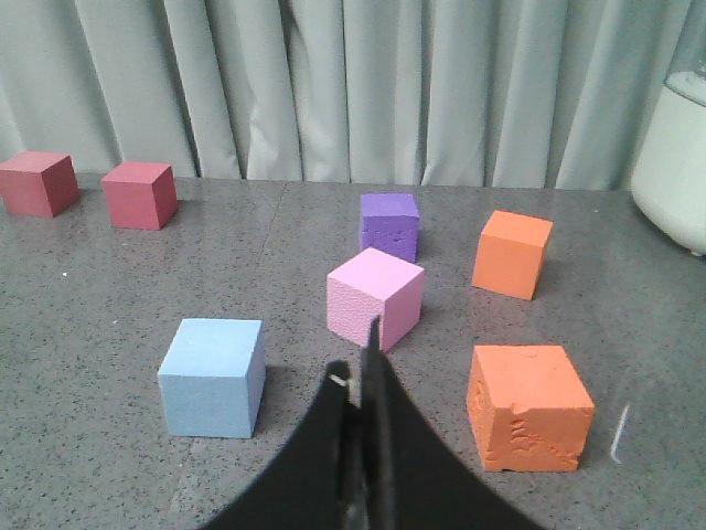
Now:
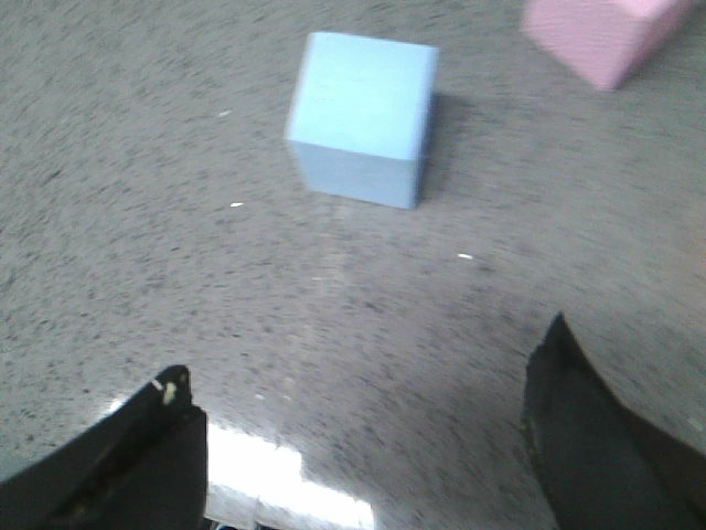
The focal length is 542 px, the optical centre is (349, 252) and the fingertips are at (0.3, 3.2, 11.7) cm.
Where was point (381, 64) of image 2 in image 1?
[227, 331]
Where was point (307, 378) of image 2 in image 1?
out of view
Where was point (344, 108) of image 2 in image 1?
[200, 354]
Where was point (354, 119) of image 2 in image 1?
[207, 359]
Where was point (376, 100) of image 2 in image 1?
[223, 348]
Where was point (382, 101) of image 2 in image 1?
[226, 348]
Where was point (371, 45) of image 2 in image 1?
[221, 322]
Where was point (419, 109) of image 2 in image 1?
[251, 351]
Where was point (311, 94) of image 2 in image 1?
[179, 349]
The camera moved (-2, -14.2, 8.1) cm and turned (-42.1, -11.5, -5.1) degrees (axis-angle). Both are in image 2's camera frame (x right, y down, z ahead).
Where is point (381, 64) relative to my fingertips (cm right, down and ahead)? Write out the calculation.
Match in image 1: (227, 331)
Lens distortion: small
Without the rotation = (227, 331) rotated by (42.1, 11.5, 5.1) degrees = (343, -117)
Parallax in y = -117 - 64 = -181 px
Pixels from centre = -117 - 252 = -369 px
Depth = (focal length * move down - pixels from centre * move ahead) / parallax = (542 * (-14.2) - (-369) * 8.1) / (-181) = (-7696.4 - (-2988.9)) / (-181) = -4707.5 / (-181) = 26.0 cm
Right of the camera = (x - centre x) * depth / focal length = (381 - 349) * 26.0 / 542 = 1.5 cm
Down from the camera = (y - centre y) * depth / focal length = (64 - 252) * 26.0 / 542 = -9.0 cm
From the fingertips = (right, down, depth) - fingertips = (1.5, -9.0, 26.0) - (0.3, 3.2, 11.7) = (1.2, -12.2, 14.3) cm
Between the fingers? no
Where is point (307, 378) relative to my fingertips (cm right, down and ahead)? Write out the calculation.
Match in image 1: out of view, so can't triangulate
Estimated depth ~ 27.3 cm
Right of the camera = (x - centre x) * depth / focal length = (307 - 349) * 27.3 / 542 = -2.1 cm
Down from the camera = (y - centre y) * depth / focal length = (378 - 252) * 27.3 / 542 = 6.3 cm
From the fingertips = (right, down, depth) - fingertips = (-2.1, 6.3, 27.3) - (0.3, 3.2, 11.7) = (-2.4, 3.1, 15.6) cm
Between the fingers? no
